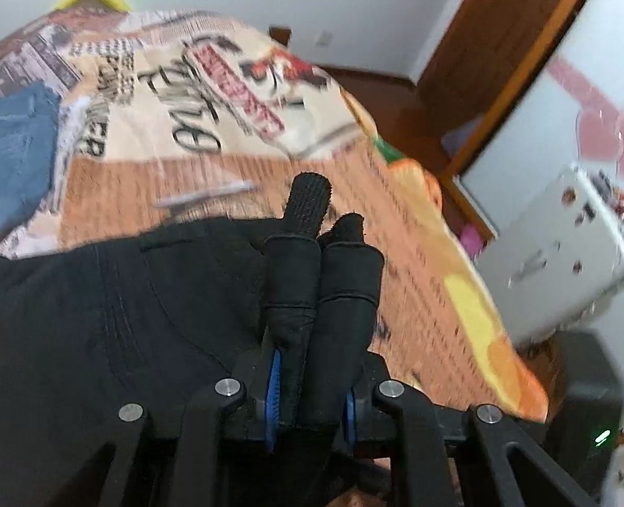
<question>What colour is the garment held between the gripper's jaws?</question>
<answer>Black</answer>
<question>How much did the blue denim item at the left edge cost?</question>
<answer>I can't tell its price from the photo.</answer>
<question>What's the depth to the white cabinet at pixel (x=565, y=244)?</question>
<answer>It's roughly 0.674 m from the lens.</answer>
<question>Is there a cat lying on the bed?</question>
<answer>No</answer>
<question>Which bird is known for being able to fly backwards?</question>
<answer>The hummingbird</answer>
<question>Need depth of the printed newspaper-pattern blanket at pixel (x=216, y=140) from the camera.</question>
<answer>The printed newspaper-pattern blanket at pixel (x=216, y=140) sits about 0.358 m away.</answer>
